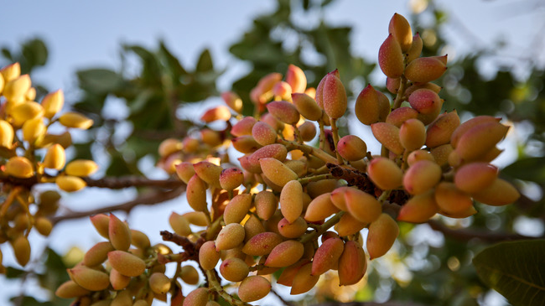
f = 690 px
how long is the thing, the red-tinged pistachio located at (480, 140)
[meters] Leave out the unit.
0.023

